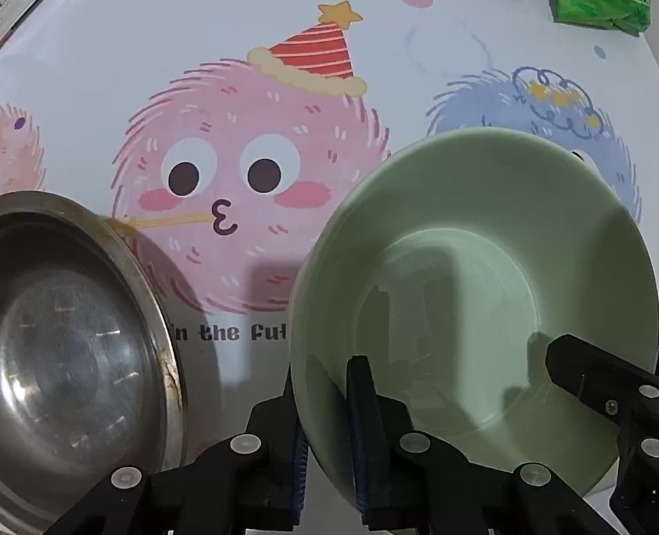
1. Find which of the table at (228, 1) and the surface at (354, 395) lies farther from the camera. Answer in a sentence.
My answer is the table at (228, 1).
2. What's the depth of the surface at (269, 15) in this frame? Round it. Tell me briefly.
About 21 cm from the camera.
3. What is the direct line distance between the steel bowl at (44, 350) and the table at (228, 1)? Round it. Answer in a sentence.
My estimate is 25 cm.
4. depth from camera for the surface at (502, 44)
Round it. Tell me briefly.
About 23 cm from the camera.
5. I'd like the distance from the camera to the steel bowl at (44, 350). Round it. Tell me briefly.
Roughly 18 cm.
